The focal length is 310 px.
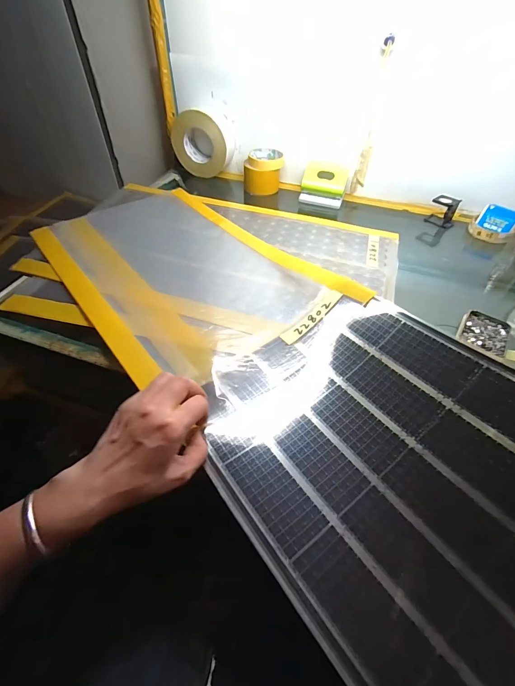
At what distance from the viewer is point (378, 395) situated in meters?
0.361

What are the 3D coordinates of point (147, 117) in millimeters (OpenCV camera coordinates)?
(-304, -628, 850)

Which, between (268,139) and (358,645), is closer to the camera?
(358,645)

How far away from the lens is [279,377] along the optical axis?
384mm

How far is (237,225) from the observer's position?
2.115 ft

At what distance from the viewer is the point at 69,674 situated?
0.817 ft

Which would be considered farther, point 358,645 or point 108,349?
point 108,349

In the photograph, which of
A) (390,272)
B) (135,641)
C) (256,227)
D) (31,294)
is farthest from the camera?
(256,227)

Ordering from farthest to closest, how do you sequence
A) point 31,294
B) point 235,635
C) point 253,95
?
point 253,95
point 31,294
point 235,635

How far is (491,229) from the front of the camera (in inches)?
25.55

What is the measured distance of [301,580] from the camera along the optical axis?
24.0 centimetres

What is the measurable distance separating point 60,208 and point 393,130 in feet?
3.550

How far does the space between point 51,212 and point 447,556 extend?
53.02 inches

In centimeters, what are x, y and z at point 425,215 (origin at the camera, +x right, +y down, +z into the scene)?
(39.1, -29.8, 71.2)

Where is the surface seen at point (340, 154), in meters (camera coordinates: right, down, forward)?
(0.215, -0.487, 0.791)

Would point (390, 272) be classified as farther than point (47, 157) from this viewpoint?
No

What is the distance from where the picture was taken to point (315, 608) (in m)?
0.228

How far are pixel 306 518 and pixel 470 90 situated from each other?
0.914 metres

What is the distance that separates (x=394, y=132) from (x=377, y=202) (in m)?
0.175

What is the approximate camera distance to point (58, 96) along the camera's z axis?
994 mm

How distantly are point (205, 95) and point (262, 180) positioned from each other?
23.7cm

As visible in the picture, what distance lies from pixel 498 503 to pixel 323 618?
0.188m

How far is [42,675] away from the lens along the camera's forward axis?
0.782 feet
